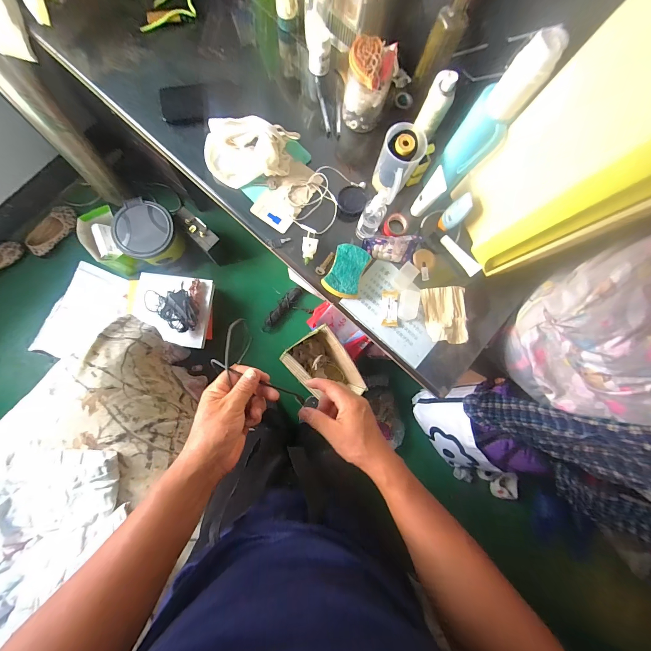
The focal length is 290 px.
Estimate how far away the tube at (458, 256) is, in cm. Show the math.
Opposite edges: (444, 235), (476, 273)
Real size across the line of sight ≈ 10.5 cm
Size in pixels = √((476 - 444)² + (273 - 235)²) = 50 px
Depth = focal length × real size / size in pixels = 290 × 10.5 / 50 = 60.9 cm
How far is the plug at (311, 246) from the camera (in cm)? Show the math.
Opposite edges: (311, 233), (306, 264)
Real size across the line of sight ≈ 6.5 cm
Size in pixels = √((311 - 306)² + (264 - 233)²) = 31 px
Depth = focal length × real size / size in pixels = 290 × 6.5 / 31 = 60.8 cm
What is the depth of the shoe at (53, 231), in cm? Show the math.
Opposite edges: (29, 250), (74, 210)
Real size across the line of sight ≈ 26.4 cm
Size in pixels = √((74 - 29)² + (250 - 210)²) = 60 px
Depth = focal length × real size / size in pixels = 290 × 26.4 / 60 = 127.6 cm
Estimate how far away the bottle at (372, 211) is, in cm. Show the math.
Opposite edges: (387, 189), (361, 239)
Real size across the line of sight ≈ 10.7 cm
Size in pixels = √((387 - 361)² + (239 - 189)²) = 56 px
Depth = focal length × real size / size in pixels = 290 × 10.7 / 56 = 55.4 cm
